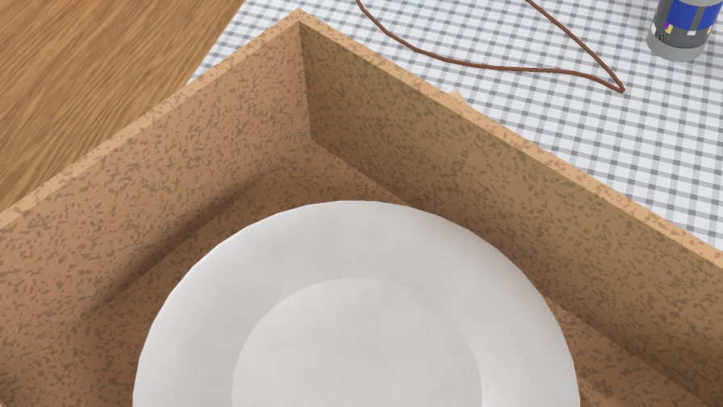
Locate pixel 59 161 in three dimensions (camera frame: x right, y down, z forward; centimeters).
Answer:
(-62.5, -8.8, 157.7)

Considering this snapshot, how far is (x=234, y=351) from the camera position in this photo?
1.434 ft

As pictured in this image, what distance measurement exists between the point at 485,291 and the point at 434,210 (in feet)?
0.318

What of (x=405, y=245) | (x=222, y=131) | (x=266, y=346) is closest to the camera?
(x=266, y=346)

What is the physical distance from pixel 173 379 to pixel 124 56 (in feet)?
4.883

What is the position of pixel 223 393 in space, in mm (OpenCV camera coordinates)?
(-76, 105, 422)

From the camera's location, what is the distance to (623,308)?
18.09 inches

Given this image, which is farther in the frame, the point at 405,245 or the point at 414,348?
the point at 405,245

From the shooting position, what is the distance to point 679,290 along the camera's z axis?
0.416 metres

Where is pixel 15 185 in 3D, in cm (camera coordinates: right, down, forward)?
(-69.8, -3.7, 153.9)

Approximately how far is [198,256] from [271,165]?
9.1 centimetres

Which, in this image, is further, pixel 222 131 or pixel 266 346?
pixel 222 131

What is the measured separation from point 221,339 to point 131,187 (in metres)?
0.112

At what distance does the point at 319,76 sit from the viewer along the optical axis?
0.534 metres

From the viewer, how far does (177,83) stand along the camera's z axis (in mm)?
1711

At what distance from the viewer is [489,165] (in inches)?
18.25

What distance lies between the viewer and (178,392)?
0.415 metres

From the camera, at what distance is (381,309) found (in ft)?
1.499

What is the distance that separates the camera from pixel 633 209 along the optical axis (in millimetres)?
407

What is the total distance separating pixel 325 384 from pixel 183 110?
0.613 feet

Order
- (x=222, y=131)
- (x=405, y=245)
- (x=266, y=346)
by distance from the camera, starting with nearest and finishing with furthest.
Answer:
(x=266, y=346) < (x=405, y=245) < (x=222, y=131)

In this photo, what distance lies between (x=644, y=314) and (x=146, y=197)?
31.4cm
